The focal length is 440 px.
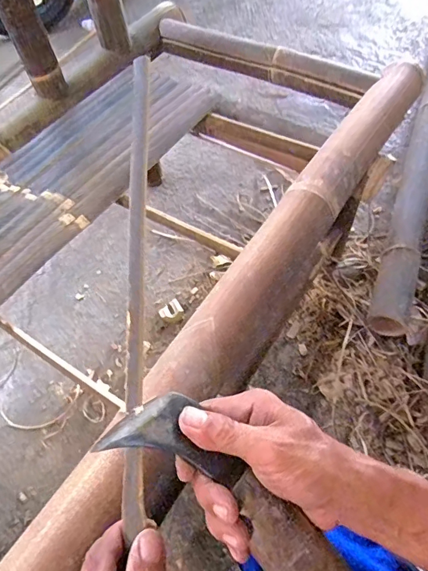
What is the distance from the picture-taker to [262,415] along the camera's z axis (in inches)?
11.82

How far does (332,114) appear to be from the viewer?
1238 millimetres

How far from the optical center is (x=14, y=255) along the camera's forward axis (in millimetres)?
583

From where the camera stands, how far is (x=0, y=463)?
78.9 centimetres

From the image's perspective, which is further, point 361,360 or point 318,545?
point 361,360

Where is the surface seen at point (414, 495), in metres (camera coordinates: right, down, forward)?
(0.137, 0.144, 0.300)

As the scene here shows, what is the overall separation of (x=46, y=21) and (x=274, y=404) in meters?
1.805

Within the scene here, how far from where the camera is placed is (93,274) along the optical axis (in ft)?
3.309

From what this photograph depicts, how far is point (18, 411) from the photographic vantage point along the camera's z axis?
846 mm

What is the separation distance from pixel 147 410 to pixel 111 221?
852 mm

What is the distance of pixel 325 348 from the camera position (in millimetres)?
858

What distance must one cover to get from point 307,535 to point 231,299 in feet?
0.900

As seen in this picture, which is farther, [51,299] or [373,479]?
[51,299]

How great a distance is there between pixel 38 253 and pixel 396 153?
3.155 ft

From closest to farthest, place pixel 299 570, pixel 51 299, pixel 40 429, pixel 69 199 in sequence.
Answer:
pixel 299 570 → pixel 69 199 → pixel 40 429 → pixel 51 299

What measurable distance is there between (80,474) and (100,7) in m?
0.785

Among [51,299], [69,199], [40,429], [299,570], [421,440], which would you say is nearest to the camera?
[299,570]

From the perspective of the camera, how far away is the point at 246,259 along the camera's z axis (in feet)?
1.814

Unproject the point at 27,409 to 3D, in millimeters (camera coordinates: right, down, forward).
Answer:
(-361, 240, 849)

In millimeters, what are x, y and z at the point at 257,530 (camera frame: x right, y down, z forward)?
(28, 160, 287)

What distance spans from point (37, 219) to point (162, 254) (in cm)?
43.0

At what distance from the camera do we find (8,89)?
4.496 feet

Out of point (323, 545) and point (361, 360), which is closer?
point (323, 545)
